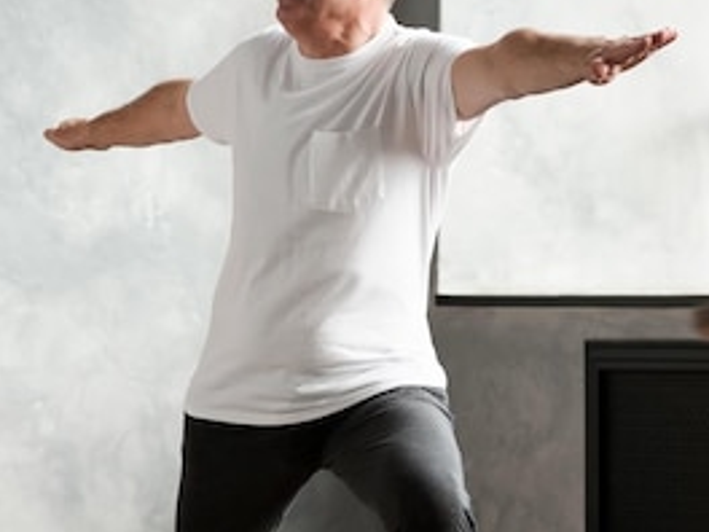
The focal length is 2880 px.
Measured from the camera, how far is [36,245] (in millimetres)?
6359

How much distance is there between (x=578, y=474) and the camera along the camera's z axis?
6.24 meters

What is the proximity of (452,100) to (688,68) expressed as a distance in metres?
2.17

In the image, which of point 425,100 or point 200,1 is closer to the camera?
point 425,100

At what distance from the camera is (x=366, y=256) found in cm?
456

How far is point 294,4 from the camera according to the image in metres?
4.66

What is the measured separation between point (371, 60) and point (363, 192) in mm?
220

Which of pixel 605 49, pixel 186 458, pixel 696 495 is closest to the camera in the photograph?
pixel 605 49

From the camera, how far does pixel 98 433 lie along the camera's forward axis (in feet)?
21.1

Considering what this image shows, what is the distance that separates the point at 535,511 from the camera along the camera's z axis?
636cm

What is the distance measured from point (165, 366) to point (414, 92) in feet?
6.91

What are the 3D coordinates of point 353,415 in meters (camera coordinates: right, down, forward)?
(0.00, 0.24, 4.54)

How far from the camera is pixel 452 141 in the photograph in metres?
4.57

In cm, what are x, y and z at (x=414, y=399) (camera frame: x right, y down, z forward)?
(10, 21, 453)

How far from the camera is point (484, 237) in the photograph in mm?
6639

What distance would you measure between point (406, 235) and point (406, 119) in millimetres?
186

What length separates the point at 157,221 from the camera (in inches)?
257

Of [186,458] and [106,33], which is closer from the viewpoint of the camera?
[186,458]

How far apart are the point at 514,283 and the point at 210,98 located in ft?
6.31

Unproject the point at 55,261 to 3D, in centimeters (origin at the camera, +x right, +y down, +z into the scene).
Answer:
(-67, -1, 638)

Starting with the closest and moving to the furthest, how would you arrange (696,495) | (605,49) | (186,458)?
(605,49) → (186,458) → (696,495)

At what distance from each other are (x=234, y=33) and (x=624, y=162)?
94cm

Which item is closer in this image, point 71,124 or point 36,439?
point 71,124
